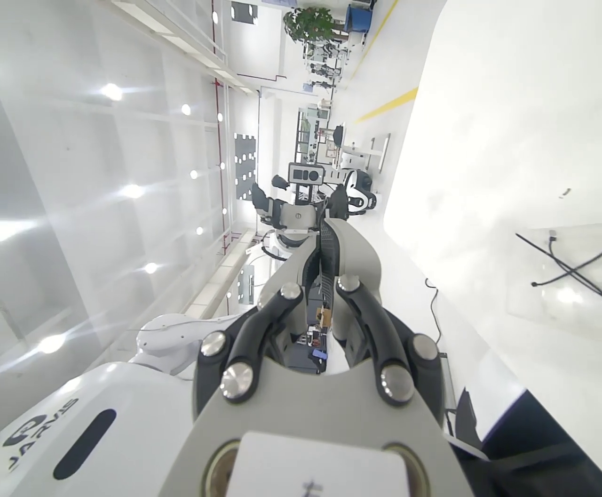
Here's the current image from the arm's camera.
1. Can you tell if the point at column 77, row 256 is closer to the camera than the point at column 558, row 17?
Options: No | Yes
No
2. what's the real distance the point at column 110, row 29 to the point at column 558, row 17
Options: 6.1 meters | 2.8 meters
6.1 meters
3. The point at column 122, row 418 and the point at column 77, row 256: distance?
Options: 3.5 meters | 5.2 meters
5.2 meters
